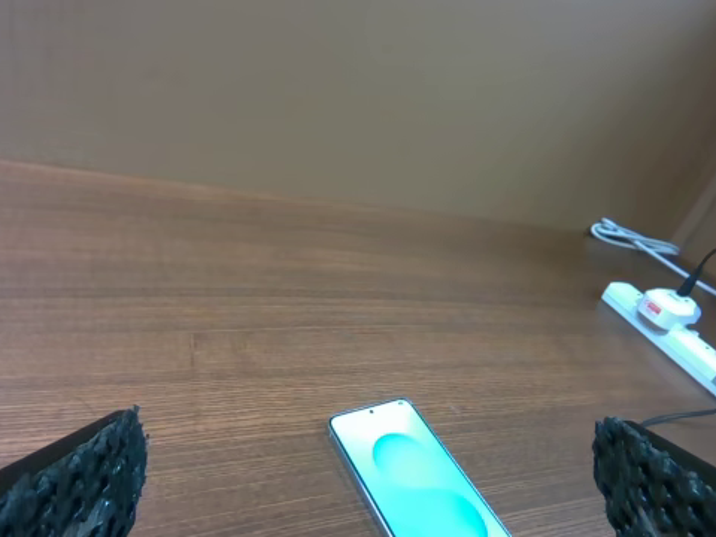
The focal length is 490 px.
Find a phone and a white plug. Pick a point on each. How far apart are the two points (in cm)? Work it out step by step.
Phone: at (425, 500), depth ~ 29.1 cm
White plug: at (670, 311), depth ~ 56.1 cm
Difference in the image plane ~ 32.4 cm
Depth difference = 56.1 - 29.1 = 27.0 cm
Distance = sqrt(difference in the image plane**2 + depth difference**2) = sqrt(32.4**2 + 27.0**2) = 42.2 cm
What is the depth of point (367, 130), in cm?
63.1
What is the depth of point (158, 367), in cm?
32.6
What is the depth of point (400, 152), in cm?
66.8
